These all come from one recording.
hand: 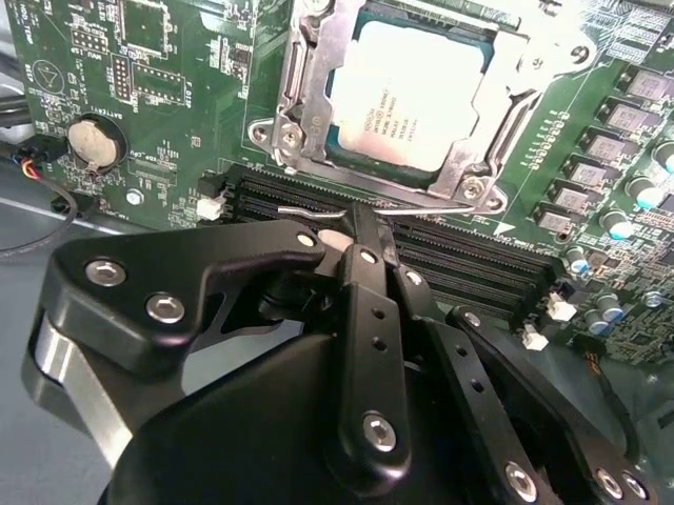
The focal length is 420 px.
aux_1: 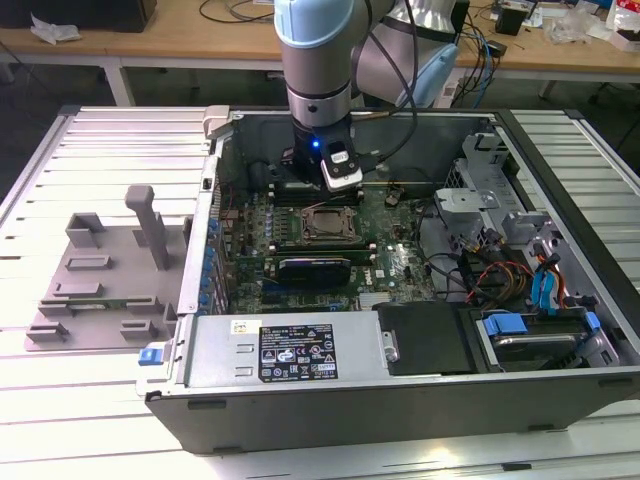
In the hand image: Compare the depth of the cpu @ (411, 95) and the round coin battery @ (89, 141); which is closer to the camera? The cpu.
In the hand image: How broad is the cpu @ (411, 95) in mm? About 48mm.
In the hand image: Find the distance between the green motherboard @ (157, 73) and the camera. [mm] About 154mm.
